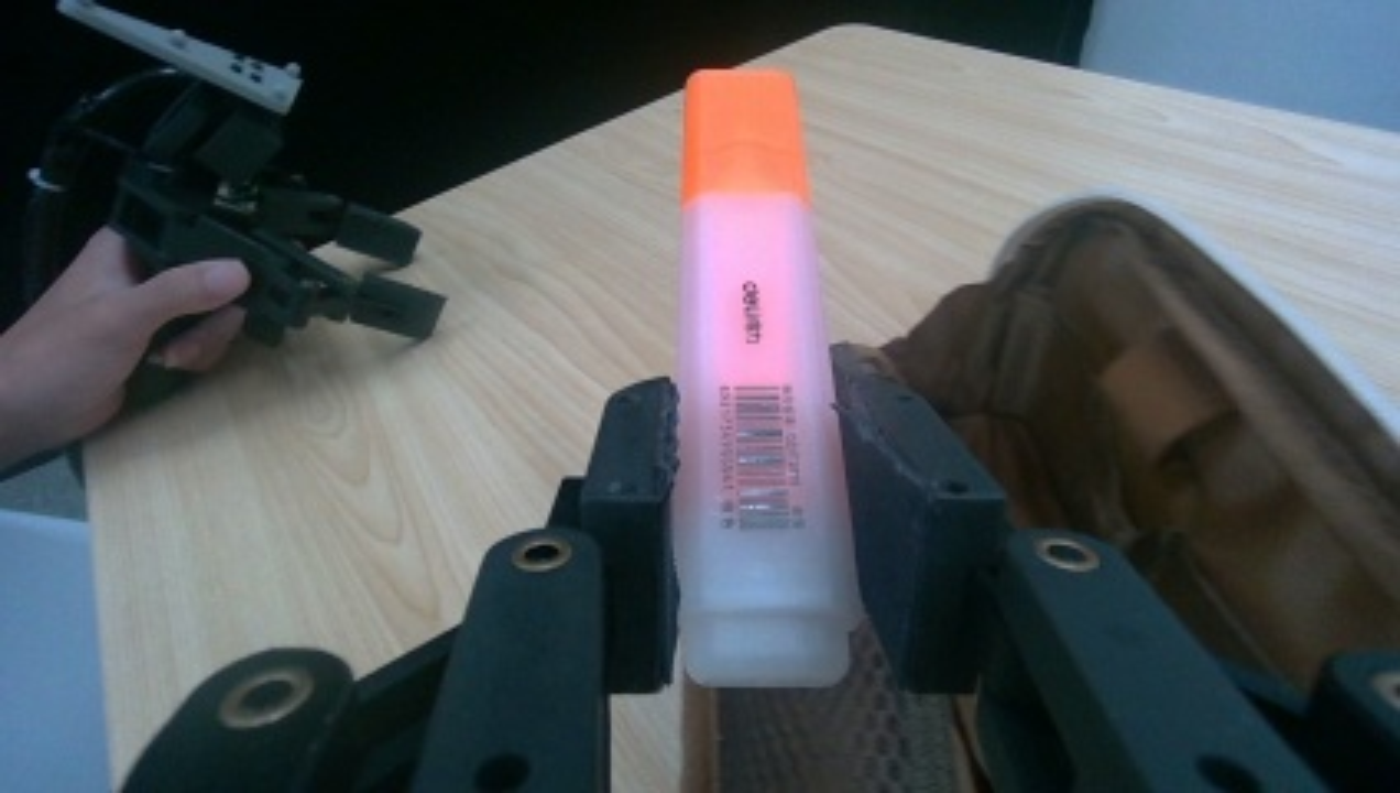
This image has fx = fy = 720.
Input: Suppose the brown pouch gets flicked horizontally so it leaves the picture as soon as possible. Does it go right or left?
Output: right
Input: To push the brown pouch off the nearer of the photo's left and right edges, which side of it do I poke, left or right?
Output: left
